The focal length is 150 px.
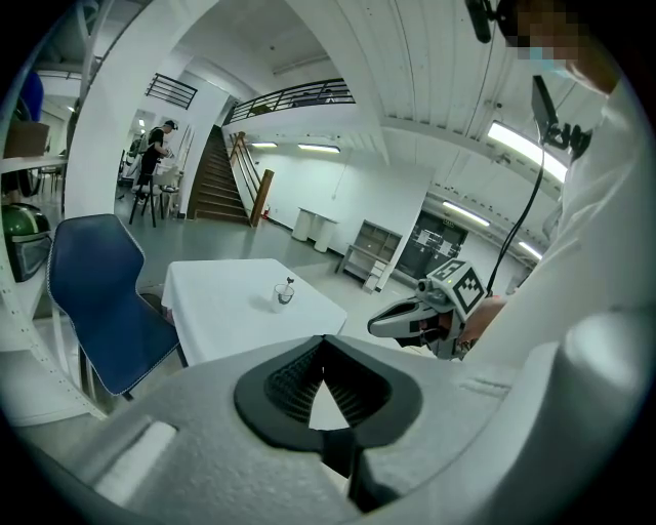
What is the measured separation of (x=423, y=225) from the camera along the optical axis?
5.019 m

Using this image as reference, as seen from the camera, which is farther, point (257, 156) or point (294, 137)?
point (257, 156)

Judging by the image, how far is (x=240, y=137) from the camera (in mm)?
3521

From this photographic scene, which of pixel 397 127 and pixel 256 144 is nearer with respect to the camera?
pixel 397 127

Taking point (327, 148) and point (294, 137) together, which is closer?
point (327, 148)

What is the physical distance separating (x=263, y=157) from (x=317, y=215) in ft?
10.763

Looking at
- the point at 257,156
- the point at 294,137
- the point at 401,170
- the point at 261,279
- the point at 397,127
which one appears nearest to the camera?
the point at 261,279

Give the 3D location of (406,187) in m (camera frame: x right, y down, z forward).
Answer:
(1.736, -1.640, 2.980)

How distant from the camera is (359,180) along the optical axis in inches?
133.04

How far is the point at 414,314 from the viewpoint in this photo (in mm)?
205

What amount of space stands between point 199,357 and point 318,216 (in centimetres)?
366.5

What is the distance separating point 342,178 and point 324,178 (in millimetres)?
510

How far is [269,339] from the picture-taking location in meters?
0.439

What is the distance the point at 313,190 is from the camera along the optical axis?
3894mm

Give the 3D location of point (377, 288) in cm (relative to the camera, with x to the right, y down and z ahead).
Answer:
(108.9, 57.6, 320.8)

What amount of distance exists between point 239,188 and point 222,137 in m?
2.589

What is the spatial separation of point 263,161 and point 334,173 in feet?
9.255

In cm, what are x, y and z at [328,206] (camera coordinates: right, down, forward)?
(3.7, -139.0, 374.9)

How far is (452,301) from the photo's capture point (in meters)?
0.175

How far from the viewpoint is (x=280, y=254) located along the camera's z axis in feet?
7.840

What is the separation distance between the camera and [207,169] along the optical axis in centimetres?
284.8

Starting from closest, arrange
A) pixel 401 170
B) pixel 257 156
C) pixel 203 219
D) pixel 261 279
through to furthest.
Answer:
pixel 261 279, pixel 203 219, pixel 401 170, pixel 257 156

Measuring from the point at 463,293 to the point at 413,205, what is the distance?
3.481 metres
